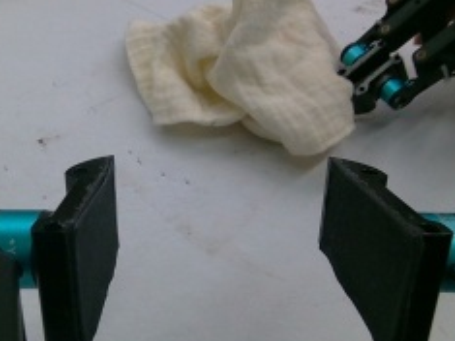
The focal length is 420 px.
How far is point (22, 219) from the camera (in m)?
0.081
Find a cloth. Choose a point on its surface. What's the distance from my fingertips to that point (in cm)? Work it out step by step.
Where the fingertips would meet: pixel (216, 196), depth ≈ 11.4 cm
Cloth: pixel (254, 72), depth ≈ 24.2 cm
Forward = object depth - fingertip depth = 24.2 - 11.4 = 12.8 cm
Right of the fingertips ≈ 3.3 cm
Down from the fingertips ≈ -6.3 cm
Distance = √(forward² + right² + down²) = √(12.8² + 3.3² + (-6.3)²) = 14.6 cm
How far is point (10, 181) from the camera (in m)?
0.224
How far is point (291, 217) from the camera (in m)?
0.219
